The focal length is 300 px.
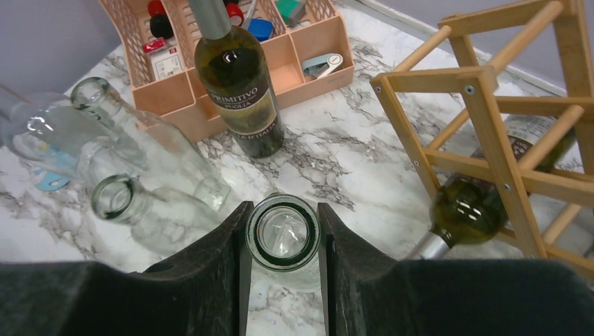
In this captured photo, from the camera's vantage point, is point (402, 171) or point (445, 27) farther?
point (402, 171)

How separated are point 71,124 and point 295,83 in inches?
12.35

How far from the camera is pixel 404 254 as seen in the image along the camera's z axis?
40.4 cm

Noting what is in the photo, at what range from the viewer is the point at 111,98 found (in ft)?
0.740

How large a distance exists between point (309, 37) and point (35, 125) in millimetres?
375

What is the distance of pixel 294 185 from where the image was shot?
452mm

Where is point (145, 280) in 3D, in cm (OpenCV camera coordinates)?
(-2.2, 1.6, 4.3)

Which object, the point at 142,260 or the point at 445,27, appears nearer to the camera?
the point at 445,27

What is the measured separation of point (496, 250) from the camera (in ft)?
1.300

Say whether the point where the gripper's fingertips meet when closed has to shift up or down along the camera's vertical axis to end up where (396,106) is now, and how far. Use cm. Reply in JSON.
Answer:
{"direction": "up", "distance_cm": 8.6}

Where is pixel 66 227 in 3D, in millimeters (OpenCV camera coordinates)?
(-354, 88, 458)

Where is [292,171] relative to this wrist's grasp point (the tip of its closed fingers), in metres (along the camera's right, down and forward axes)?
(-0.004, -0.016, 0.312)

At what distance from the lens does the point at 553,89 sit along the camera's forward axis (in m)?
0.478

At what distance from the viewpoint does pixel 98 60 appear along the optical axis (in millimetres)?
611

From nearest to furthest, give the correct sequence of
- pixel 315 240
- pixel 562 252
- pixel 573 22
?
pixel 315 240 < pixel 573 22 < pixel 562 252

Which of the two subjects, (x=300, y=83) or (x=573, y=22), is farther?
(x=300, y=83)

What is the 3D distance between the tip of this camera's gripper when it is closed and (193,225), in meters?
0.141

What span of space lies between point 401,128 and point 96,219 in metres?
0.456

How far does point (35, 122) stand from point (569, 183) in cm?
52.7

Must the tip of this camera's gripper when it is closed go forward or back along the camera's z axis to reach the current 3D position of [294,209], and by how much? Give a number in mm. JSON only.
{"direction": "back", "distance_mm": 30}

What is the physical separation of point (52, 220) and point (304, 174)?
0.396 m

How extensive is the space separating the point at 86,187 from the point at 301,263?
0.503 m

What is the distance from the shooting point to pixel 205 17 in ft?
0.826

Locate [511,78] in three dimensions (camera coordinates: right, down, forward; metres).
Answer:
(0.352, -0.152, 0.496)

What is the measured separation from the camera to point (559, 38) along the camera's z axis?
265mm

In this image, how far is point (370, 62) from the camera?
52.5cm

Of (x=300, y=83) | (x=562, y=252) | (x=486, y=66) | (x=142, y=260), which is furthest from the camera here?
(x=300, y=83)
